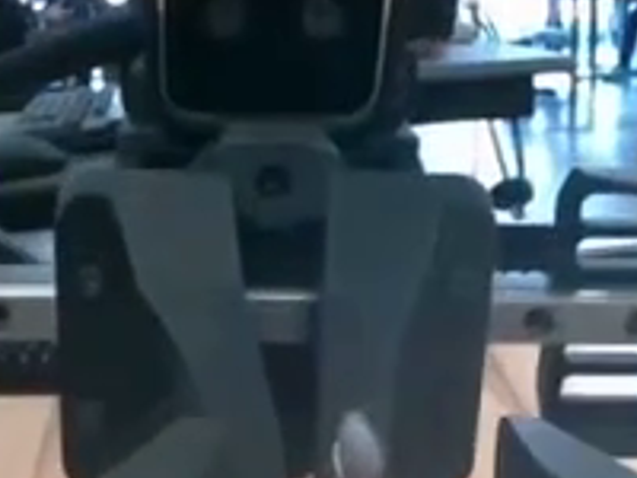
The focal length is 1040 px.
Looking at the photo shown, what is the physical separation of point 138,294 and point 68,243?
0.73 inches

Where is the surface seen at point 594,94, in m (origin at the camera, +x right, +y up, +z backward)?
(1.287, 0.676, -4.971)

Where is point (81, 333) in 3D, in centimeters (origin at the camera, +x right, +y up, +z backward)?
(-4.1, -1.6, -17.5)

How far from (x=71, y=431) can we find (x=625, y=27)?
5091 millimetres

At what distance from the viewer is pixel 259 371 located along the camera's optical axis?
145 mm

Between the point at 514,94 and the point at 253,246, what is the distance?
3.280 ft

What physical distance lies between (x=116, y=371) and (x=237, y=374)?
3.8cm

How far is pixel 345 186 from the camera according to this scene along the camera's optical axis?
17.8 centimetres

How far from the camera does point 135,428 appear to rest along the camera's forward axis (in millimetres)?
175

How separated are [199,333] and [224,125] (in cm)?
6.5

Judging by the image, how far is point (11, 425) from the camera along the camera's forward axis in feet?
2.04

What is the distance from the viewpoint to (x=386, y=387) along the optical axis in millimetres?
146

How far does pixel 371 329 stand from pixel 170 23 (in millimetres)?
77

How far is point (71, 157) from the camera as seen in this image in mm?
1115

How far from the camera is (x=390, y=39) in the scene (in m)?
0.20

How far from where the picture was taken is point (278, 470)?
128mm

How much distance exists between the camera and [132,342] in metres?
0.17

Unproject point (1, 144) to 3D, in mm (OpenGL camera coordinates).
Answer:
(-328, 96, -1058)
